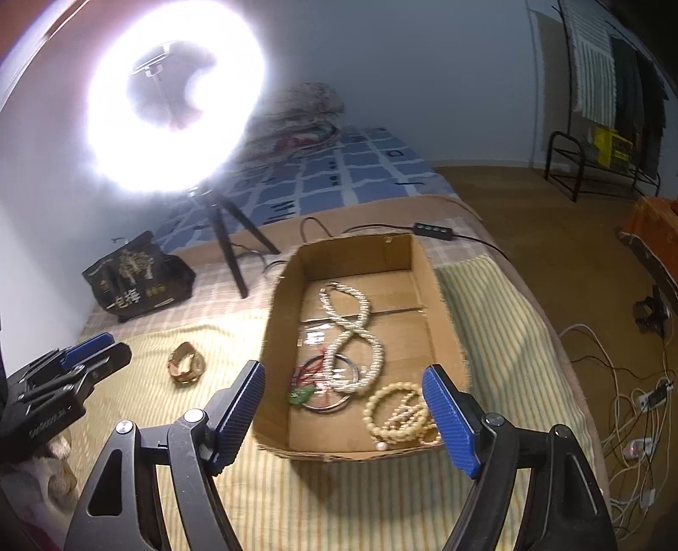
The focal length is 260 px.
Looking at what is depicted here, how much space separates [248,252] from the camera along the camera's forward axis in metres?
0.494

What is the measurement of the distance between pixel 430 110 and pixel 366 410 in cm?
168.5

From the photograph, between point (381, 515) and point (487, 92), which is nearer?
point (381, 515)

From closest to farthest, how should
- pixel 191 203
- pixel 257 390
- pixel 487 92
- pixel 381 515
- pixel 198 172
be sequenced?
pixel 257 390 → pixel 381 515 → pixel 198 172 → pixel 191 203 → pixel 487 92

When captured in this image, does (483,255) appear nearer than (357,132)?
Yes

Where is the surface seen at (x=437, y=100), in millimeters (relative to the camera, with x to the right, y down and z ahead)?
(587, -1184, 1190)

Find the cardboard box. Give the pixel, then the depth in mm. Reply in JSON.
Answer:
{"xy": [441, 314], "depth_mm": 246}

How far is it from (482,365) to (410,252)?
17.7cm

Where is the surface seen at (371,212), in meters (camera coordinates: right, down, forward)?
(0.061, -0.164, 0.508)

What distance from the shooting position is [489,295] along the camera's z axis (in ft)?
0.984

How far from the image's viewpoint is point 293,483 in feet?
0.650

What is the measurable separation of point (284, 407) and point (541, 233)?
1.226 m

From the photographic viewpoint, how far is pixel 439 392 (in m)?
0.093

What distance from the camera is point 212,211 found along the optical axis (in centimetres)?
35.3

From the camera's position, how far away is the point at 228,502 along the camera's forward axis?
0.186 metres

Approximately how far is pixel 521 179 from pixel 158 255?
1.870 m

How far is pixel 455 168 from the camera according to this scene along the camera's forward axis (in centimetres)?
147.5

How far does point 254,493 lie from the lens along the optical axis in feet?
0.634
